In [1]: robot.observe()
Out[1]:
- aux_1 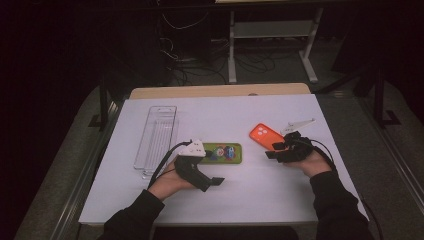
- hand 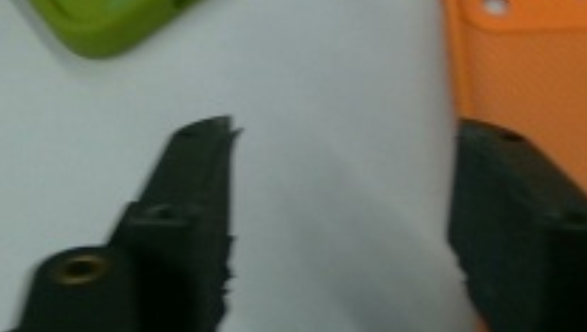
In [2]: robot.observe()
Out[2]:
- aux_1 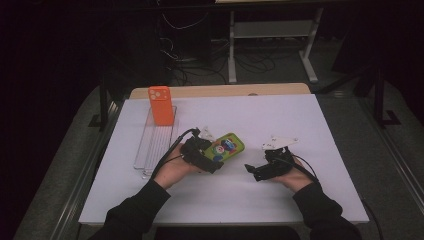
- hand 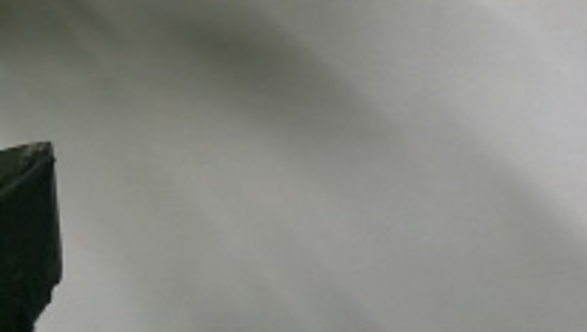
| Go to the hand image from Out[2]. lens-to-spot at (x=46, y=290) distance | 3.2 in |
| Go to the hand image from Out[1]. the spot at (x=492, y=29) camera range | 6.7 in |
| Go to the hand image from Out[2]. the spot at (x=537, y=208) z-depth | 6.5 in |
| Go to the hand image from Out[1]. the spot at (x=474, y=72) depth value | 6.5 in |
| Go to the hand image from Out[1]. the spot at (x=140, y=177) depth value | 6.5 in |
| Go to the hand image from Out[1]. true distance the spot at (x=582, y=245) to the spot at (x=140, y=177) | 4.7 in |
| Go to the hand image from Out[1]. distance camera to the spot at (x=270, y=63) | 6.8 in |
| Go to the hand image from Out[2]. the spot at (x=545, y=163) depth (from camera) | 6.8 in |
